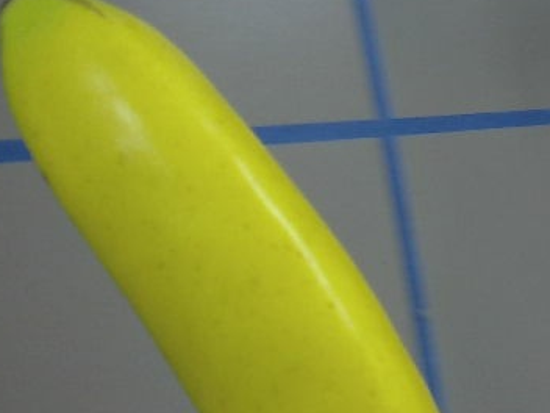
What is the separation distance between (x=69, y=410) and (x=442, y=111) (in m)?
0.252

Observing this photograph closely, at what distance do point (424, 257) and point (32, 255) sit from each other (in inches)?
7.96

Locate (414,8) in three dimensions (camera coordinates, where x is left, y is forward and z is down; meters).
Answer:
(-0.081, 0.415, -0.115)

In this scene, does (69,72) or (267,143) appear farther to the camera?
(267,143)

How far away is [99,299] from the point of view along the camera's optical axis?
33.6 cm

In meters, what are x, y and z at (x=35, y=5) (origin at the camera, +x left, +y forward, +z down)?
(0.046, 0.141, -0.038)

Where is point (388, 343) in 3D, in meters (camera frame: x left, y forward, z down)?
(-0.020, 0.126, 0.024)

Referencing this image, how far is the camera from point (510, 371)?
1.349 ft

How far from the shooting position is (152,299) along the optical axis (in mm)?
125

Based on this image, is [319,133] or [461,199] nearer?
[319,133]

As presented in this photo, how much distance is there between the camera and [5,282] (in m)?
0.323

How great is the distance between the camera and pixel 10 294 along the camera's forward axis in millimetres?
323

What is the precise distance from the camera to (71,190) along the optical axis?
0.130 m

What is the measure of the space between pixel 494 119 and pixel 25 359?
0.939ft

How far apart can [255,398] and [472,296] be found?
0.312 m

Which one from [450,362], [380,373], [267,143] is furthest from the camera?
[450,362]

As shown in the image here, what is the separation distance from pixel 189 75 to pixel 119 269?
39mm

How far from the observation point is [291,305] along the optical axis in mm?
119

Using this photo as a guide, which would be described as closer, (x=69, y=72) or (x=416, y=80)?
(x=69, y=72)

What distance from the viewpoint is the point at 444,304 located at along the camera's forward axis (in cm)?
40.0

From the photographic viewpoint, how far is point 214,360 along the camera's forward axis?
12.1cm

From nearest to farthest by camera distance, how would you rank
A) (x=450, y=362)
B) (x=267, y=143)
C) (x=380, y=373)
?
(x=380, y=373) < (x=267, y=143) < (x=450, y=362)
